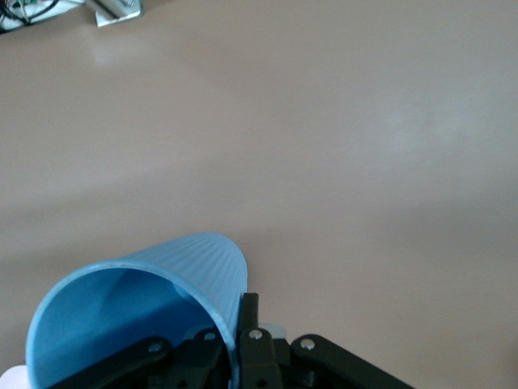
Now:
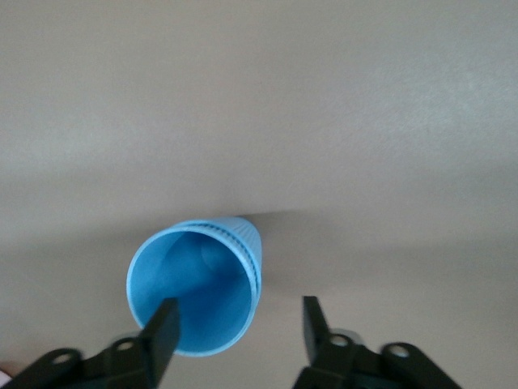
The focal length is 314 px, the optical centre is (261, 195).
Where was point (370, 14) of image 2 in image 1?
[260, 138]
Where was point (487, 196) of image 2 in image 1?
[333, 236]
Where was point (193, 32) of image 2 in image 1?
[165, 149]
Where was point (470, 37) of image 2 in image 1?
[315, 149]
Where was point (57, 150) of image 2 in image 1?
[89, 218]
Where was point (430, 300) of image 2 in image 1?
[308, 298]
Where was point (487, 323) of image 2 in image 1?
[341, 310]
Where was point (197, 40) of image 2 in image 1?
[167, 154]
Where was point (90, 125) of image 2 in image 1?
[108, 203]
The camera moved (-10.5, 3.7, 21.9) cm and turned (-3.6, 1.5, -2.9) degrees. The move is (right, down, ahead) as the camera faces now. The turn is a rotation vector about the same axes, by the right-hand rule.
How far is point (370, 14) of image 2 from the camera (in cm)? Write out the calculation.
Same point in image 1: (260, 138)
Lens distortion: small
With the camera's turn undone = (260, 138) rotated by (3.6, -1.5, 2.9) degrees = (255, 117)
Disparity in x = 255 - 370 = -115 px
Pixels from centre = 255 - 261 = -6 px
Depth = (focal length * move right - pixels from centre * move ahead) / disparity = (314 * (-10.5) - (-6) * 21.9) / (-115) = (-3297 - (-131.4)) / (-115) = -3165.6 / (-115) = 27.5 cm
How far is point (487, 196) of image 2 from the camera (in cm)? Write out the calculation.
Same point in image 1: (333, 236)
Lens distortion: small
With the camera's turn undone = (333, 236) rotated by (3.6, -1.5, 2.9) degrees = (322, 219)
Disparity in x = 322 - 487 = -165 px
Pixels from centre = 322 - 261 = 61 px
Depth = (focal length * move right - pixels from centre * move ahead) / disparity = (314 * (-10.5) - 61 * 21.9) / (-165) = (-3297 - 1335.9) / (-165) = -4632.9 / (-165) = 28.1 cm
